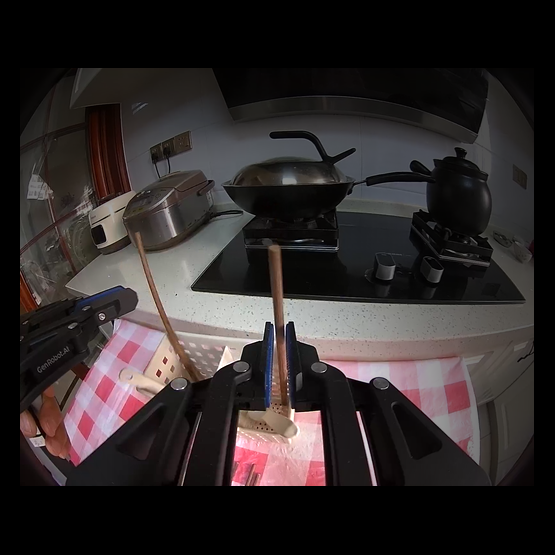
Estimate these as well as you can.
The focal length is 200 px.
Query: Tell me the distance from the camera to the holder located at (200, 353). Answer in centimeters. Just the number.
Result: 20.8
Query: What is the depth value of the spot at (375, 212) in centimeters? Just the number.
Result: 62.7
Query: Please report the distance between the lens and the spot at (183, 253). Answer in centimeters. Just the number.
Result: 50.2
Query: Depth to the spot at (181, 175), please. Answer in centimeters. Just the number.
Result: 53.6
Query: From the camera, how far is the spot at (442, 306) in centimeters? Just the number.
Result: 24.5
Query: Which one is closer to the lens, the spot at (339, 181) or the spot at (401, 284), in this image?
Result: spot at (401, 284)
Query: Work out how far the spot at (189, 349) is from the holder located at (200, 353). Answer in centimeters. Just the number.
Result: 1.4
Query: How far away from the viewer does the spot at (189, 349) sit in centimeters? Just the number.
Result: 20.7
